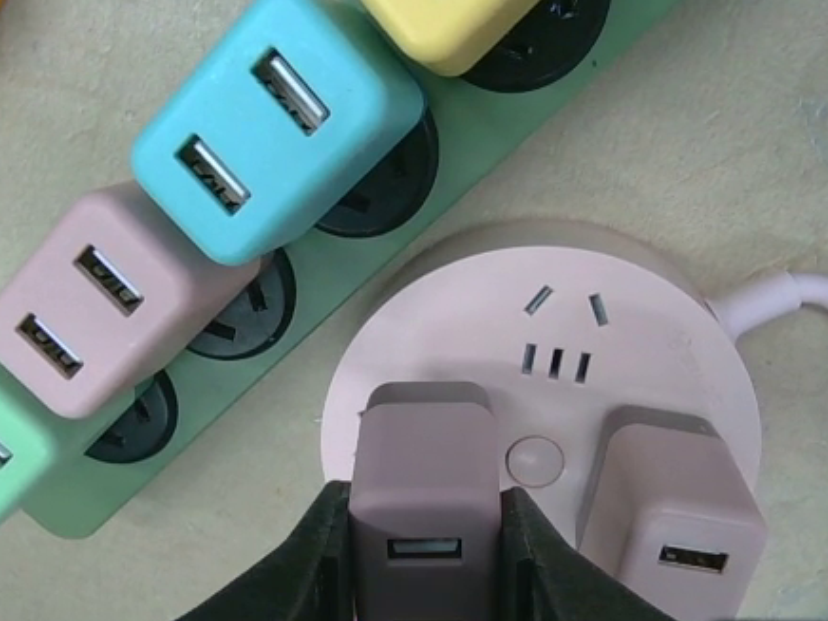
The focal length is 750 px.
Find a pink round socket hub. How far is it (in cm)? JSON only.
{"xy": [578, 325], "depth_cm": 16.9}
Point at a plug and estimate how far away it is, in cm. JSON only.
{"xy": [302, 97], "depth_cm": 11.1}
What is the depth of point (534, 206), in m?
0.187
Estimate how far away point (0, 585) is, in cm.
25.9
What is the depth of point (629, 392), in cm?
17.5
